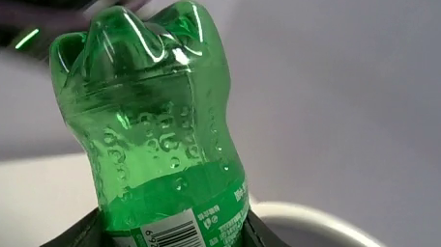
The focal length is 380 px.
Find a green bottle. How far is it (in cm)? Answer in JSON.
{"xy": [163, 218], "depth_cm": 11.8}
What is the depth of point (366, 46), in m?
0.648
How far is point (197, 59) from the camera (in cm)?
11.8
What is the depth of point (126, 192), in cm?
12.2
